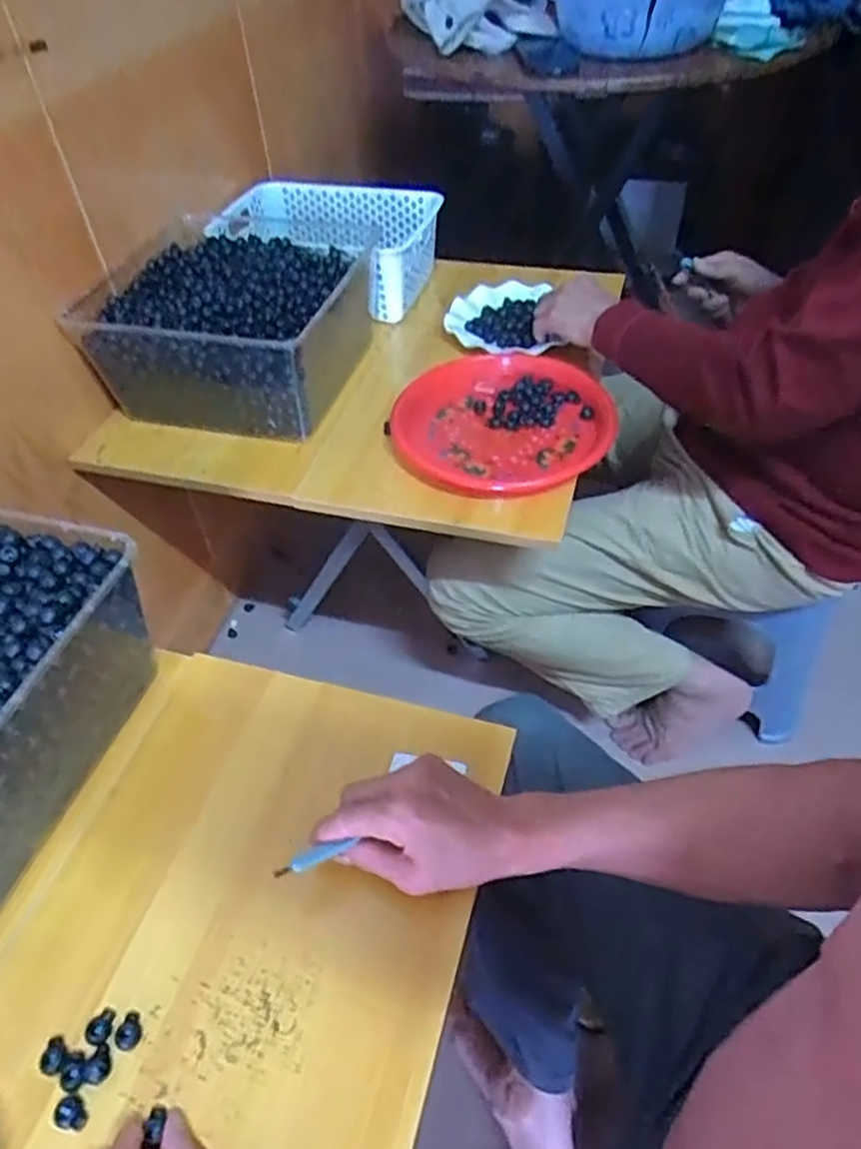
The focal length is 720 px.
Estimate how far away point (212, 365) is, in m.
0.85
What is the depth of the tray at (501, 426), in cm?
85.0
